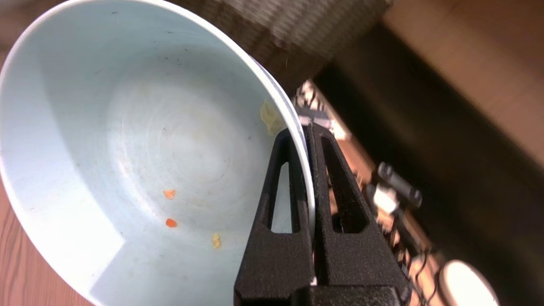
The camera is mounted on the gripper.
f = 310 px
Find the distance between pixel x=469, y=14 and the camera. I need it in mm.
585 mm
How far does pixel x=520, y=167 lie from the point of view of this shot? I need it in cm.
52.3 cm
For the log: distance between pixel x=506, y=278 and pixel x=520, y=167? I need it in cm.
19.6 cm
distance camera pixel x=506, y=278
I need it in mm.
533 mm
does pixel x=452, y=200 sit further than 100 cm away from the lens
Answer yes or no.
no
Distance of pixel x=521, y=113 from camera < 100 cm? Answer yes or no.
yes
